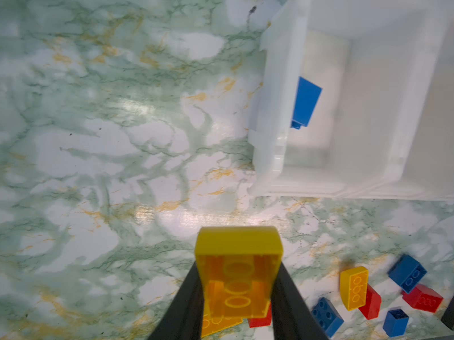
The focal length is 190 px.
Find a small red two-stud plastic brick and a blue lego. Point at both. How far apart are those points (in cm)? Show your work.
Small red two-stud plastic brick: at (425, 300), depth ≈ 33.2 cm
Blue lego: at (408, 271), depth ≈ 31.0 cm
Offset across the image ≈ 7.7 cm
Depth offset = 33.2 − 31.0 = 2.2 cm
Total distance = √(offset across the image² + depth offset²) = √(7.7² + 2.2²) = 8.0 cm
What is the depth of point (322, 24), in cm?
19.3
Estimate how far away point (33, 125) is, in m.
0.174
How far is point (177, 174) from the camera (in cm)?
21.3
